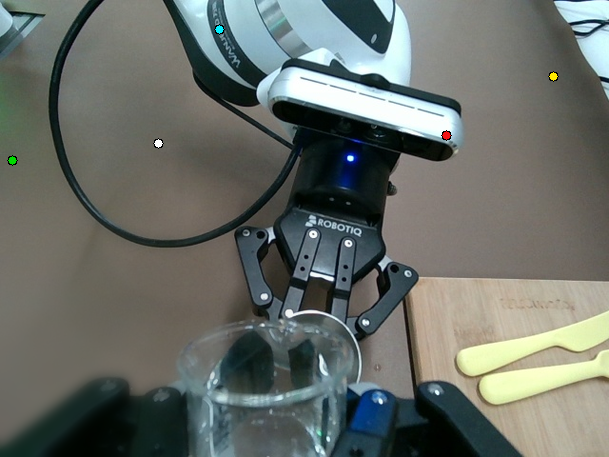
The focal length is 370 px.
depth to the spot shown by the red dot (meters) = 0.187
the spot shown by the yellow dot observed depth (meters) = 0.566
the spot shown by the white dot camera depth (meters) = 0.474
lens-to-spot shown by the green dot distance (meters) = 0.456
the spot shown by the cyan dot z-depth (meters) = 0.267
